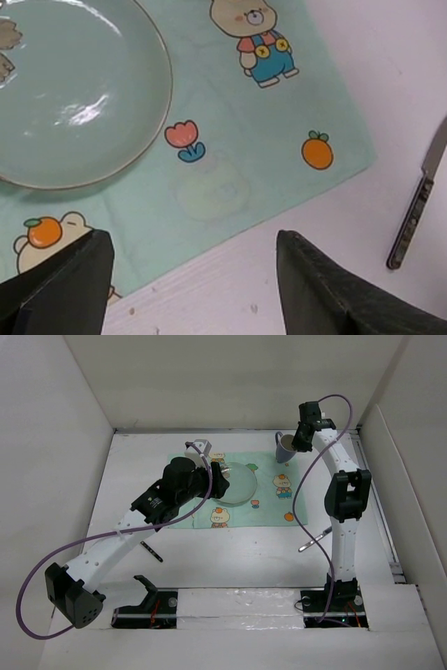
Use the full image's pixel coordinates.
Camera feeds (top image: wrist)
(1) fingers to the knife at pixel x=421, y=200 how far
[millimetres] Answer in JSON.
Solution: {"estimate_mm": 435}
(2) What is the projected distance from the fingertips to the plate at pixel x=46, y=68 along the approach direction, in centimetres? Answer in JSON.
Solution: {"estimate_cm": 24.6}
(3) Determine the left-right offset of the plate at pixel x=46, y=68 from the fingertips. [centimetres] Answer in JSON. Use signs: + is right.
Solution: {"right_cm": -12.8}
